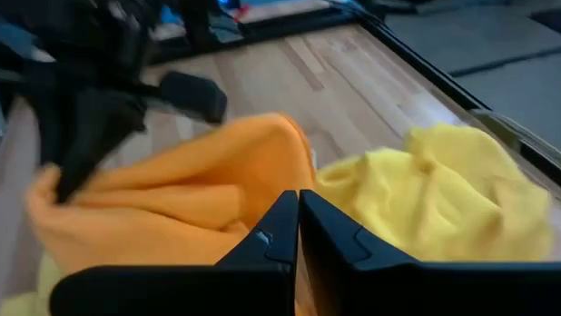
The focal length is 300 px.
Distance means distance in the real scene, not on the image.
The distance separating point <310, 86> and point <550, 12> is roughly 305.9 centimeters.
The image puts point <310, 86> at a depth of 53.5 centimeters.
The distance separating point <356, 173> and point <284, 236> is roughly 21.6 centimeters.
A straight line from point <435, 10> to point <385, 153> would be 285.9 centimeters long.
